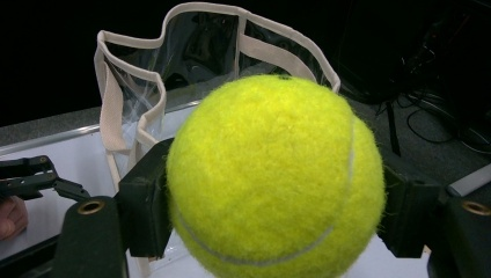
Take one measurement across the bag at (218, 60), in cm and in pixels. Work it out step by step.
True size ≈ 23.7 cm
Opposite edges: (101, 114), (291, 28)
Size in the image = √((291 - 101)² + (114 - 28)²) = 209 px
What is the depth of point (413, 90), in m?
1.729
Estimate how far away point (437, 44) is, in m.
1.526
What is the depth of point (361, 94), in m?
1.625
